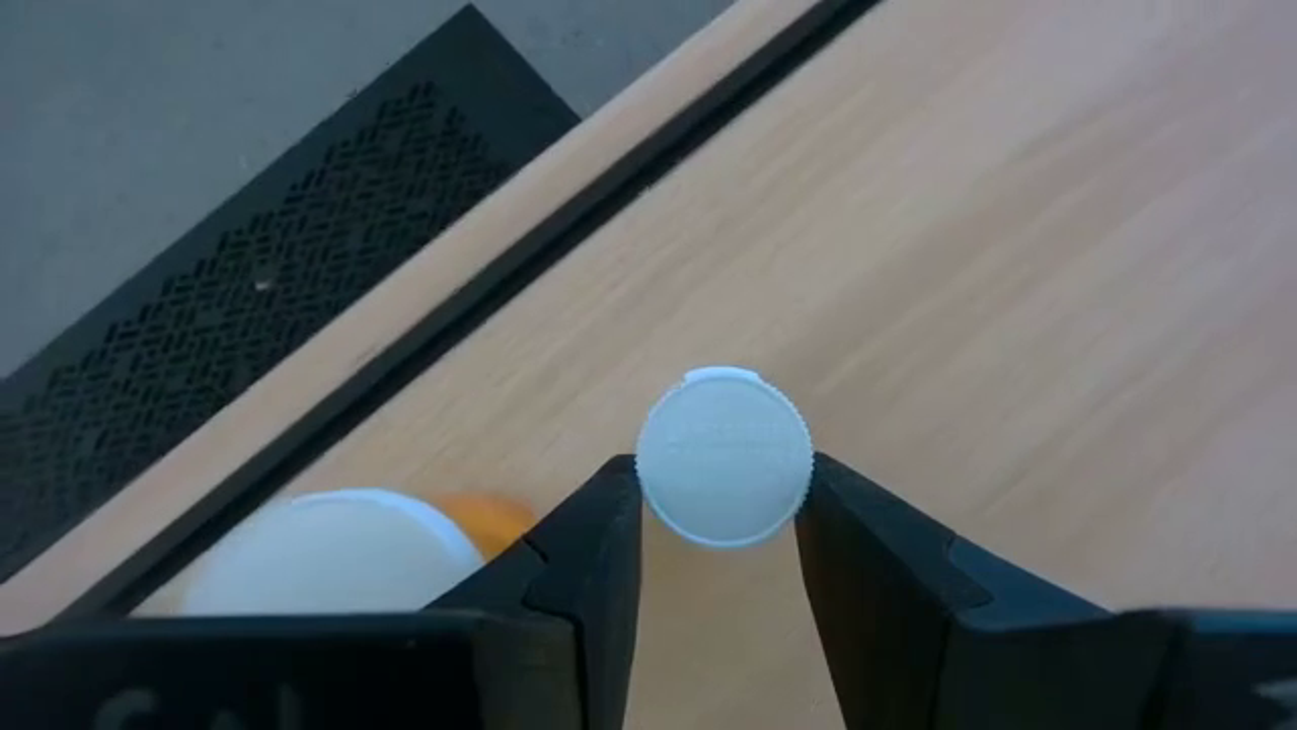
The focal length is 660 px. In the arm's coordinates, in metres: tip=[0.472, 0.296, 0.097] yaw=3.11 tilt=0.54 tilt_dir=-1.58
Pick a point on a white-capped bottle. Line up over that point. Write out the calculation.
White-capped bottle: pixel (724, 457)
Going straight down, the gripper lands at: (715, 485)
Gap right in the image ~ 0.001 m
Gap up in the image ~ 0.003 m
Image right, in the arm's axes = (cos(yaw), sin(yaw)) = (cos(3.11), sin(3.11)) = (-1.000, 0.032)
Image up, in the arm's axes = (-sin(yaw), cos(yaw)) = (-0.032, -1.000)
Move = gap right * image right + gap up * image up = 0.001 * (-1.000, 0.032) + 0.003 * (-0.032, -1.000) = (-0.001, -0.003) m
New position = tip + move = (0.472, 0.296) + (-0.001, -0.003) = (0.471, 0.293) m
Distance to move = sqrt((-0.001)**2 + (-0.003)**2) = 0.003 m
Lined up before the move (within 0.02 m)? 0.003 < 0.02, so yes
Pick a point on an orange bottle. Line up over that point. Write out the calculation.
Orange bottle: pixel (489, 526)
Going straight down, the gripper lands at: (715, 485)
Gap right in the image ~ -0.044 m
Gap up in the image ~ -0.007 m
Image right, in the arm's axes = (cos(yaw), sin(yaw)) = (cos(3.11), sin(3.11)) = (-1.000, 0.032)
Image up, in the arm's axes = (-sin(yaw), cos(yaw)) = (-0.032, -1.000)
Move = gap right * image right + gap up * image up = -0.044 * (-1.000, 0.032) + (-0.007) * (-0.032, -1.000) = (0.044, 0.006) m
New position = tip + move = (0.472, 0.296) + (0.044, 0.006) = (0.516, 0.302) m
Distance to move = sqrt(0.044**2 + 0.006**2) = 0.044 m
Lined up before the move (within 0.02 m)? 0.044 >= 0.02, so no
